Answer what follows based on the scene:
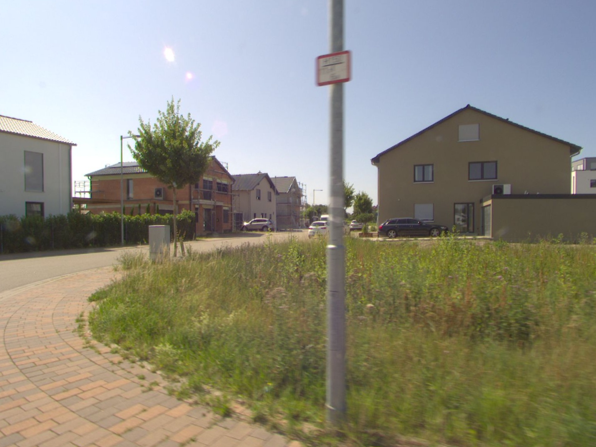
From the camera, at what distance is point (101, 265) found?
1492 centimetres

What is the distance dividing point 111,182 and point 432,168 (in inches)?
1199

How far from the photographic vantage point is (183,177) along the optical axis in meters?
16.5

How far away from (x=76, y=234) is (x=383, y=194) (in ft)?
71.9

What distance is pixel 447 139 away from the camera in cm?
3130

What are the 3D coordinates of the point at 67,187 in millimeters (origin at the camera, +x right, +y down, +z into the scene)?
(-13871, -2062, 23949)

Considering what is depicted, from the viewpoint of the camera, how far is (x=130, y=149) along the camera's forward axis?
1623cm

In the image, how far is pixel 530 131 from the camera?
29855mm

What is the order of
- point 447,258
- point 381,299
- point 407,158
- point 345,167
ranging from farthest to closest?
1. point 407,158
2. point 447,258
3. point 381,299
4. point 345,167

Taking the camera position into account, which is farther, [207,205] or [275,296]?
[207,205]

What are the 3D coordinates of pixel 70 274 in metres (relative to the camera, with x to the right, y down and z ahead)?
(-7.16, 1.55, 12.50)

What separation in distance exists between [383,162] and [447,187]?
5137 millimetres

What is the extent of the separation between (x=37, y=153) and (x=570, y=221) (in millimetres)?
30369

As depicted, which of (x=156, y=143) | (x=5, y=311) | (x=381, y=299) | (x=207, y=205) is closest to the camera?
(x=381, y=299)

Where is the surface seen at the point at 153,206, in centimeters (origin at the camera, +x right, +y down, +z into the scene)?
(-1243, -137, 3461)

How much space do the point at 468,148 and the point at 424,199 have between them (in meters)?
4.70

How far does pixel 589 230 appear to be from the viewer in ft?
77.8

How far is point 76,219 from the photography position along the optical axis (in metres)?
21.7

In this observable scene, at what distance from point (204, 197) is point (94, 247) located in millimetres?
18608

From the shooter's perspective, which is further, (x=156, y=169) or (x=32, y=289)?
(x=156, y=169)

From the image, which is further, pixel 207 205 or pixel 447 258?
pixel 207 205

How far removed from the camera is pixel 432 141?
104 feet

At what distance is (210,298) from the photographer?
22.8 ft
